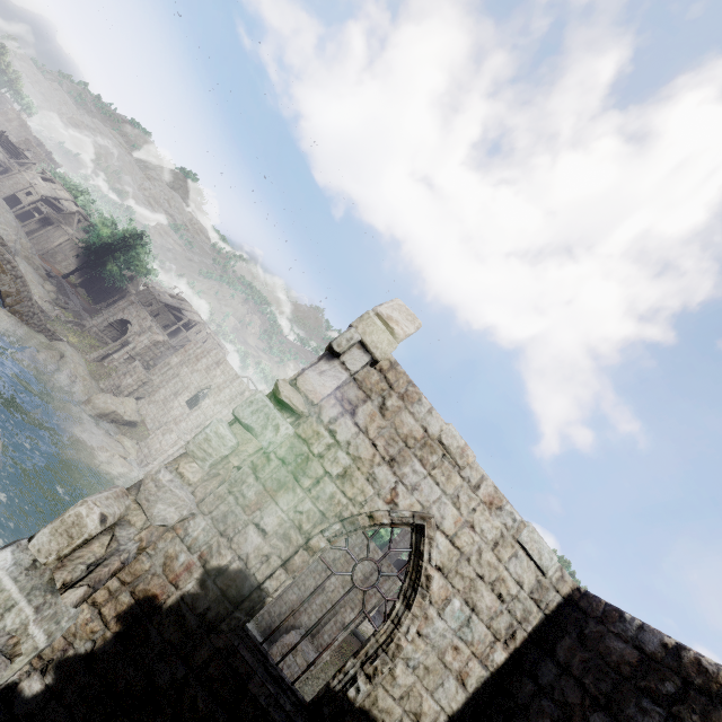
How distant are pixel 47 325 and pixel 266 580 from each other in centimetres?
3920

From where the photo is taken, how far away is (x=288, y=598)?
26.0 m

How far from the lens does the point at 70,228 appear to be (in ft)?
184

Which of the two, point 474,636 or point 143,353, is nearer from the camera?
point 474,636

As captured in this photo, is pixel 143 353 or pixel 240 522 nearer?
pixel 240 522

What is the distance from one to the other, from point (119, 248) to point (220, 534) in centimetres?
6228

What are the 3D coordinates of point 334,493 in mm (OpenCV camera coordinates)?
(-406, 2028, 5523)

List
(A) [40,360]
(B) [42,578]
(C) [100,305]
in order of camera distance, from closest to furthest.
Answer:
(B) [42,578] → (A) [40,360] → (C) [100,305]

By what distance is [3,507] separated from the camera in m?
17.1

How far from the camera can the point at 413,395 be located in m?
6.06

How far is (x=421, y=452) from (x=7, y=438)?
26394 mm

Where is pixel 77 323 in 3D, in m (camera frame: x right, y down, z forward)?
(-31.02, -4.13, 39.47)

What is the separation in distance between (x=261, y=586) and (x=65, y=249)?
229 ft

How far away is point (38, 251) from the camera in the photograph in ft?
176

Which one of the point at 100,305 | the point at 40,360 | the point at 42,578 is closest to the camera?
the point at 42,578

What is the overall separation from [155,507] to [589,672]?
6009 mm

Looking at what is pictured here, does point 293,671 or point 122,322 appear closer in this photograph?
point 293,671

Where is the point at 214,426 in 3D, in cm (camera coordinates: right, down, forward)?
(-133, 60, 329)

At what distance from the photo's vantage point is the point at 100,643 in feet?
15.1

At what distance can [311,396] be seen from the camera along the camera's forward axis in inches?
157

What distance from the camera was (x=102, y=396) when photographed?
3041 centimetres

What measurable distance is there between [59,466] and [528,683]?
27578 millimetres

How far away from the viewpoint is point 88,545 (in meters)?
2.33
